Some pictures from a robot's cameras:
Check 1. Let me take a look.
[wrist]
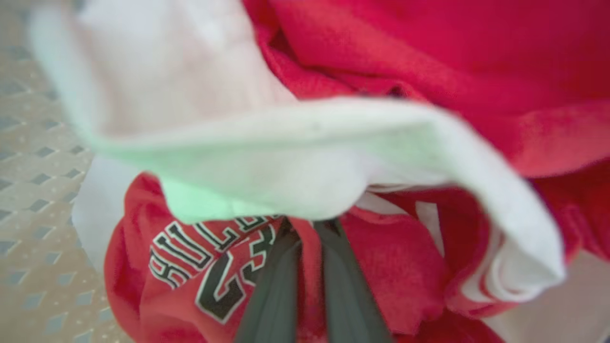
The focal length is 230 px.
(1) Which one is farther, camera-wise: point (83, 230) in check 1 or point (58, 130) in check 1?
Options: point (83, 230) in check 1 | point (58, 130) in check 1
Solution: point (83, 230) in check 1
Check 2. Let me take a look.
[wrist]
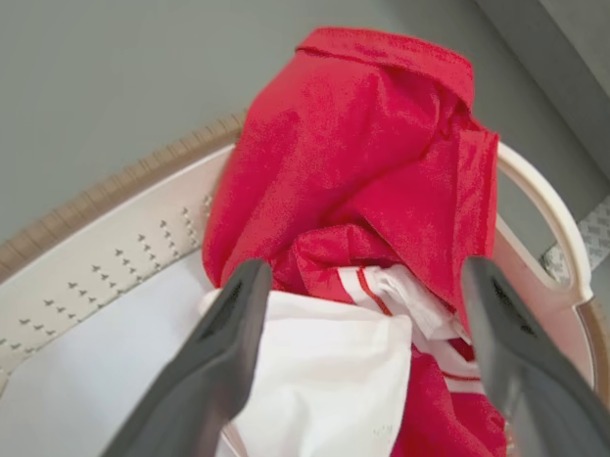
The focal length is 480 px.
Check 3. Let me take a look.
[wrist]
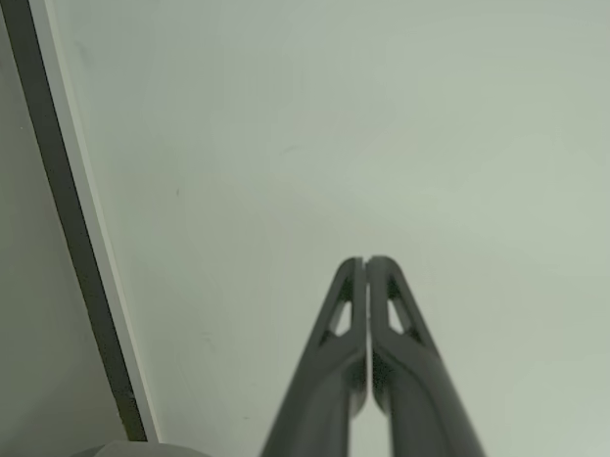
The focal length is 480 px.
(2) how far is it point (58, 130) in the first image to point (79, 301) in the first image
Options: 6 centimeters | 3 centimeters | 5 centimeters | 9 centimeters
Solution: 9 centimeters
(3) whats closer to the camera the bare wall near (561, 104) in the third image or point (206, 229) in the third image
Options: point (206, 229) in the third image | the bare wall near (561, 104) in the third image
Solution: the bare wall near (561, 104) in the third image
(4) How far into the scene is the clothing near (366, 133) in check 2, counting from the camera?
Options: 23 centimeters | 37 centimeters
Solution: 23 centimeters
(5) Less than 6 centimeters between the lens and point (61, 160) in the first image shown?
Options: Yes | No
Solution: No
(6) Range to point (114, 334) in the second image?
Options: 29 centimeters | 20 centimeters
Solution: 29 centimeters
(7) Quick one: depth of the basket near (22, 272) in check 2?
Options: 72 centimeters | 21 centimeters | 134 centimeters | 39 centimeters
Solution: 21 centimeters
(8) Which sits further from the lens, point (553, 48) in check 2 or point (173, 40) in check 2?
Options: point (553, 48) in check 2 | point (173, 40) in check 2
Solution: point (173, 40) in check 2
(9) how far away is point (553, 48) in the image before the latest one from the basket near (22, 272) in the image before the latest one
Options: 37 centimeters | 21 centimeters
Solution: 37 centimeters
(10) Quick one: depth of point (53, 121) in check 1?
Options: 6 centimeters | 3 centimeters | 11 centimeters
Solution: 11 centimeters
